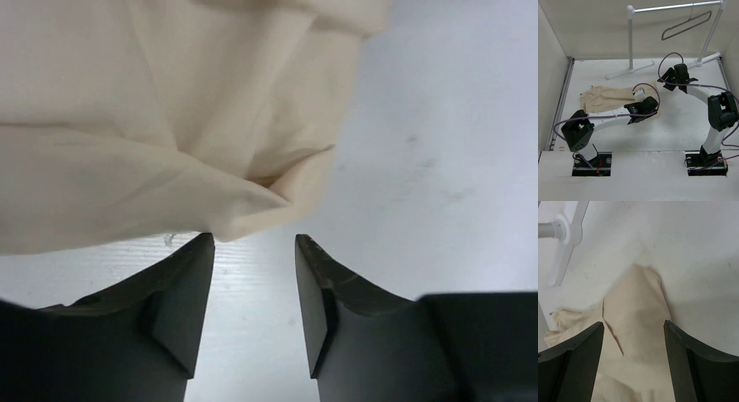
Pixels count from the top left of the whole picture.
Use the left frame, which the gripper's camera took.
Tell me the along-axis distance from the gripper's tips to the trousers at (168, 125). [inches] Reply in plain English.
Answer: Measured along the approach axis, the fingertips are short of the trousers at (168, 125) by 3.1in.
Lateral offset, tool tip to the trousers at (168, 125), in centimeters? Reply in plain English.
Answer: Seen from the wrist camera, the trousers at (168, 125) is offset from the fingertips by 5.5cm left.
